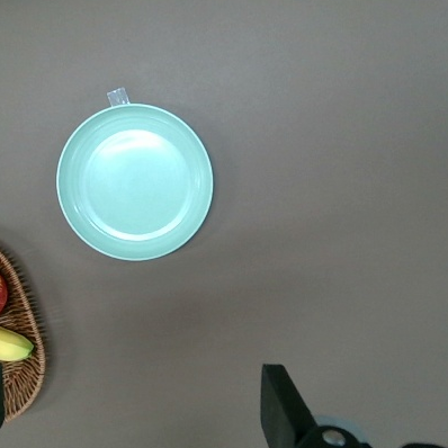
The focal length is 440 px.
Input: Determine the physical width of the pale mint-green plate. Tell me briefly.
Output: 19.7 centimeters wide.
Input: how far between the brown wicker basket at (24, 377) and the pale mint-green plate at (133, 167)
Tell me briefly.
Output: About 32.7 centimeters.
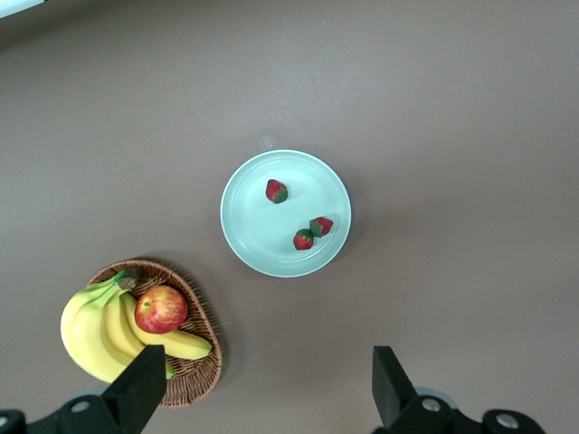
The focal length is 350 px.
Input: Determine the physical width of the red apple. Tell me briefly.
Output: 7.7 centimeters wide.
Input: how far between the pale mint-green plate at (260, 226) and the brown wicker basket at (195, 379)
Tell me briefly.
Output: About 30.5 centimeters.
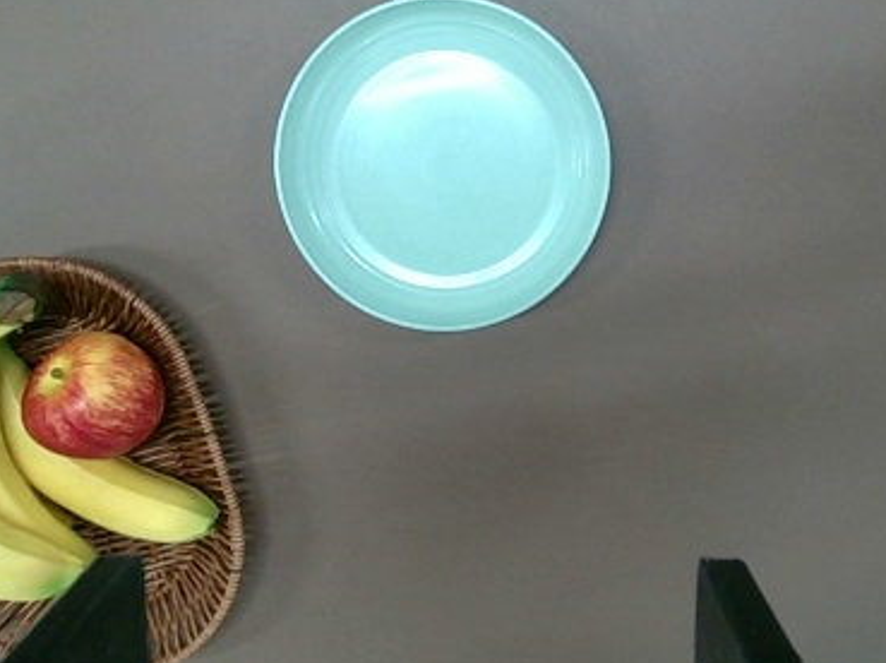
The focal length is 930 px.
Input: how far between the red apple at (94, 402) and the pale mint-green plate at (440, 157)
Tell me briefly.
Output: About 24.4 centimeters.
